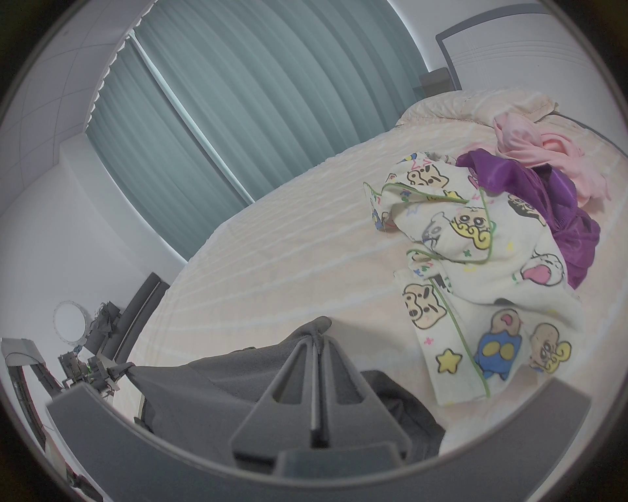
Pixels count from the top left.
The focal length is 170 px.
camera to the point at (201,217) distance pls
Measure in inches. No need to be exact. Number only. 64
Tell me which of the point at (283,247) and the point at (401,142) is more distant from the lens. point at (401,142)
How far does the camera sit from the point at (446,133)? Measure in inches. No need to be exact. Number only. 15
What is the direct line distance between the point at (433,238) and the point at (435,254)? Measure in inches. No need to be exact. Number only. 1
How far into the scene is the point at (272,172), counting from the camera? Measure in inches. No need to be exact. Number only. 52
